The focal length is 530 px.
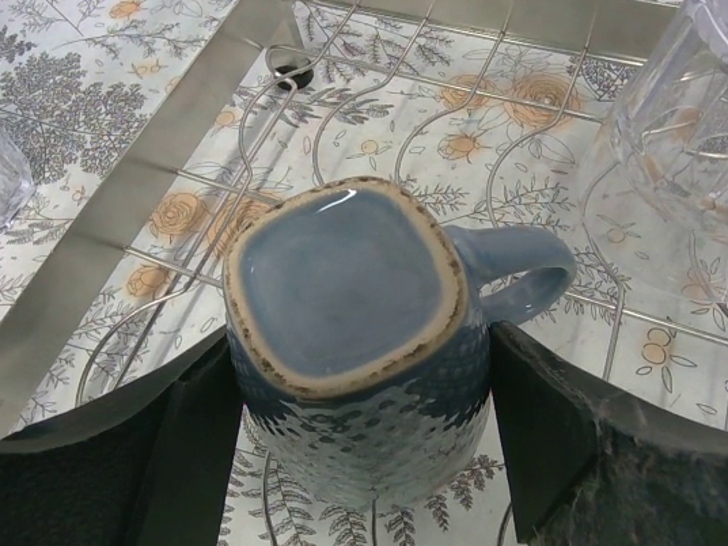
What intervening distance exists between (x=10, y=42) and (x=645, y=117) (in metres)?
0.405

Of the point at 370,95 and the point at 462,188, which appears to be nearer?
the point at 462,188

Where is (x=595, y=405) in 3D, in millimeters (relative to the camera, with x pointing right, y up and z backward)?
(38, -22, -86)

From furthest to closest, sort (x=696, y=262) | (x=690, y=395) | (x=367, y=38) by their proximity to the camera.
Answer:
1. (x=367, y=38)
2. (x=696, y=262)
3. (x=690, y=395)

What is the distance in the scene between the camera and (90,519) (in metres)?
0.063

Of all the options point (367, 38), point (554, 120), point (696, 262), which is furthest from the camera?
point (367, 38)

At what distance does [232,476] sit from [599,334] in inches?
6.48

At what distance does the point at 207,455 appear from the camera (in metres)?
0.105

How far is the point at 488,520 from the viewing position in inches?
7.82

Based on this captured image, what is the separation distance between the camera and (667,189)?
0.502 feet

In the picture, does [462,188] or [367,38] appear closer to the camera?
[462,188]

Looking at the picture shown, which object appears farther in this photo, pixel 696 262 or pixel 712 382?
pixel 696 262

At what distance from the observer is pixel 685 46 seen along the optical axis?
13.2 cm

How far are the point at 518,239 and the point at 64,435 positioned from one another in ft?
0.333

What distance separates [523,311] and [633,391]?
0.345 ft

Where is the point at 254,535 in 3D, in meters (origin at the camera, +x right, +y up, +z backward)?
(-0.042, -0.102, -0.206)

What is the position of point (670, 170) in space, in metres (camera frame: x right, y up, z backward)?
(0.088, 0.029, -0.150)

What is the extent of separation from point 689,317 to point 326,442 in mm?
193

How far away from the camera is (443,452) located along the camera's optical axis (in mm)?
116

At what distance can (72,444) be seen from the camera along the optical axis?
0.217 ft

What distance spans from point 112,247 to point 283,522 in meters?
0.126

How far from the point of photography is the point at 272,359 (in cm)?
9.3

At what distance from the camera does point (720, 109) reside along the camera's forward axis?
5.01 inches
